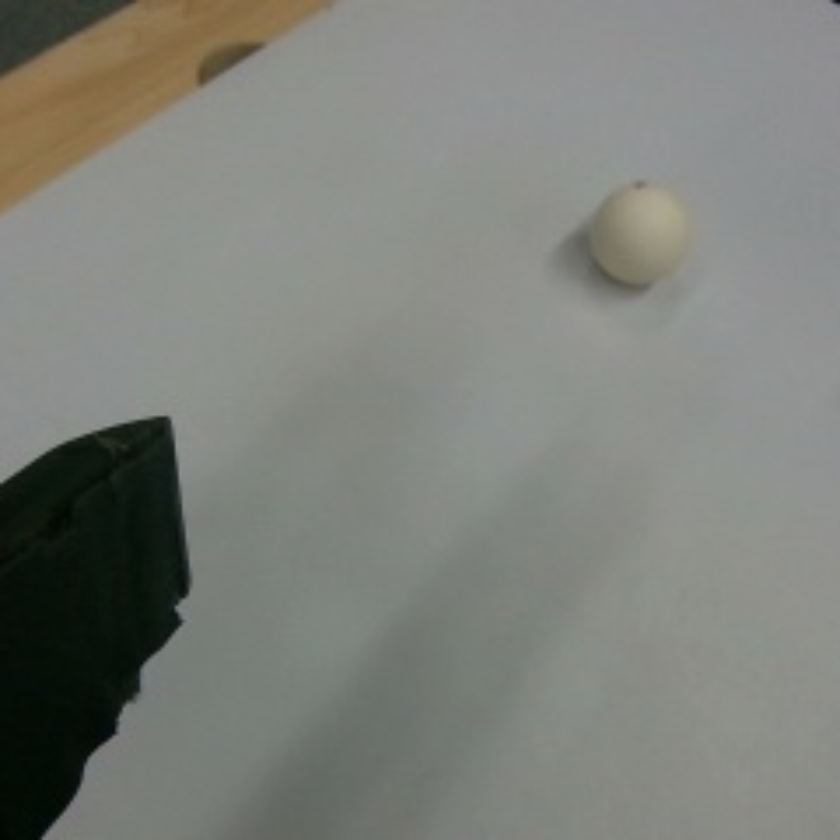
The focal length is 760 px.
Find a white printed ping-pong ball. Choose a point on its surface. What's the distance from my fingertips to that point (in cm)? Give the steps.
Where the fingertips would meet: at (551, 471), depth ≈ 11.4 cm
White printed ping-pong ball: at (638, 229), depth ≈ 29.3 cm
Forward = object depth - fingertip depth = 29.3 - 11.4 = 17.9 cm
Right of the fingertips ≈ 4.9 cm
Down from the fingertips ≈ -8.1 cm
Total distance = √(forward² + right² + down²) = √(17.9² + 4.9² + (-8.1)²) = 20.2 cm
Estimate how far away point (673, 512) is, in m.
0.274
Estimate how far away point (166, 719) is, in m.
0.225
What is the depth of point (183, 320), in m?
0.292
